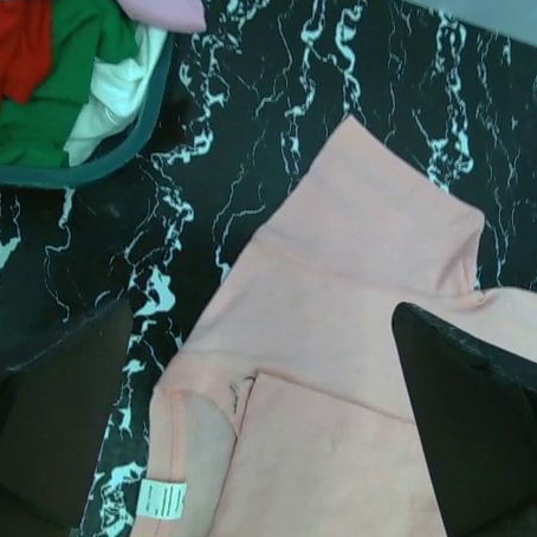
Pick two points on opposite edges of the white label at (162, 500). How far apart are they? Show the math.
Actual size ≈ 3.2 cm
Edges: (139, 498), (182, 502)
Apparent size = √((182 - 139)² + (502 - 498)²) = 43 px
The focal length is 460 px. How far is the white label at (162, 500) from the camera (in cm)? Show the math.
Depth = focal length · actual size / apparent size = 460 · 3.2 / 43 = 34.2 cm
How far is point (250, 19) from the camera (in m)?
0.487
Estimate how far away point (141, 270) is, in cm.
38.5
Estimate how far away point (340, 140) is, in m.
0.465
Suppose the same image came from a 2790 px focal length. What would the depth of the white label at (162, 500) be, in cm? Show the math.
Depth = focal length · actual size / apparent size = 2790 · 3.2 / 43 = 207.6 cm
